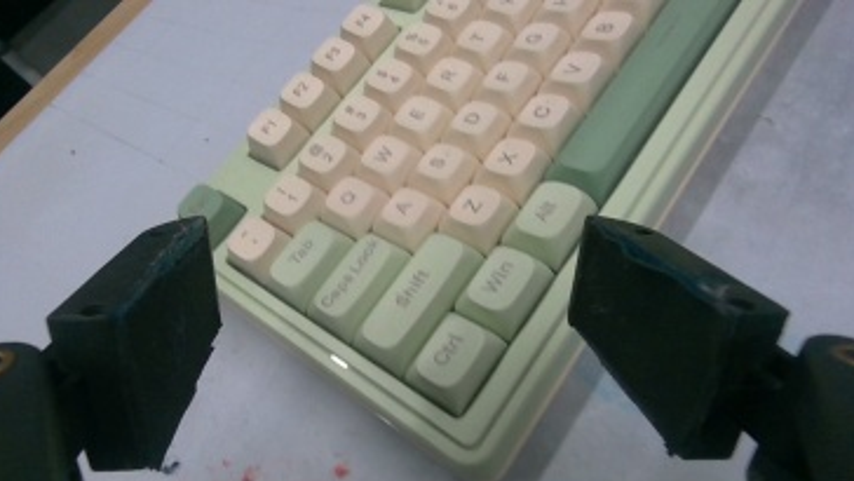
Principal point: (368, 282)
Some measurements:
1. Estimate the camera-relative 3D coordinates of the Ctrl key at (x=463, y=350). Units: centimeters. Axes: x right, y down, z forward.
2.3, 1.7, 12.7
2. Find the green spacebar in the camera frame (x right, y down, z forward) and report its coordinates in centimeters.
6.6, -3.9, 14.1
